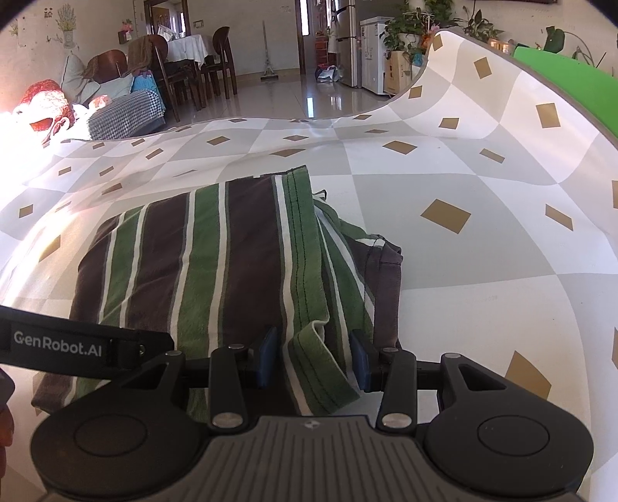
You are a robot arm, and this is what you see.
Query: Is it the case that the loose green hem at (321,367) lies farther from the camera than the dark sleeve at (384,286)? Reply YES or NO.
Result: NO.
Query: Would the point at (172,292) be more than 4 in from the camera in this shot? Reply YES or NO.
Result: YES.
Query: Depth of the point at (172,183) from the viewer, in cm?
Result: ~38.0 cm.
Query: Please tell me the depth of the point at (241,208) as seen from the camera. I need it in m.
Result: ~0.188 m.
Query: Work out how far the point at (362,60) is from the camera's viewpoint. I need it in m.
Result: ~2.231 m.
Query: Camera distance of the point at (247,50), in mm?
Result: ~3510 mm.
